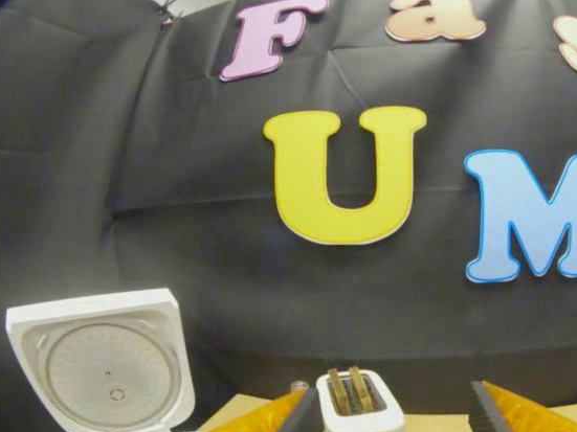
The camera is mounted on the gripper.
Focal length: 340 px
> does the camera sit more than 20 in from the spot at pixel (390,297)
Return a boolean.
true
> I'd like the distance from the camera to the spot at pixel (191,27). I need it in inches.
Somewhere near 38.3 in.
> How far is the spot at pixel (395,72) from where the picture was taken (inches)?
Depth: 27.9 in.
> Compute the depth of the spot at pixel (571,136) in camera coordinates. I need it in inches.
The spot at pixel (571,136) sits about 21.4 in away.
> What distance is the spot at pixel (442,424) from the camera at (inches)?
About 22.7 in.
